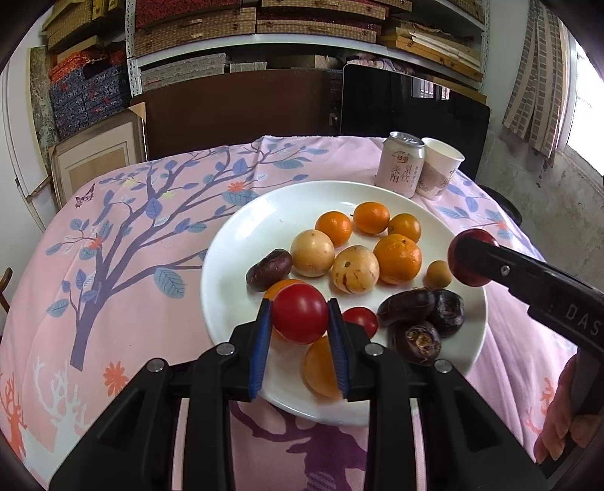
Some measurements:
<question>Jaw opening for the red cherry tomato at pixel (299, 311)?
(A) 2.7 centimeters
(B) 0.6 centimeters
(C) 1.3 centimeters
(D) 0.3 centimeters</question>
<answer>(A)</answer>
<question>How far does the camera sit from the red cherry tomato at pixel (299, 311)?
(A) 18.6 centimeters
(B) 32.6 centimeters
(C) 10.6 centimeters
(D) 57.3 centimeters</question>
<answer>(C)</answer>
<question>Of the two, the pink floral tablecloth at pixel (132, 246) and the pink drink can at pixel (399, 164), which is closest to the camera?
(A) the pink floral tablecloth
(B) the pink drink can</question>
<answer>(A)</answer>
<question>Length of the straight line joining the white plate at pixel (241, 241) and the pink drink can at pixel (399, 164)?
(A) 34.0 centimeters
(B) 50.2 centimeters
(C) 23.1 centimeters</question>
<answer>(C)</answer>
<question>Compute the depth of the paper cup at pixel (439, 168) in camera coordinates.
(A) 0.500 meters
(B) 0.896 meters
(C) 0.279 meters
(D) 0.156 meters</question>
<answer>(C)</answer>
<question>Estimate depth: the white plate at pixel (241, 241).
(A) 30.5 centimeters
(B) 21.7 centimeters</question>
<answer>(B)</answer>
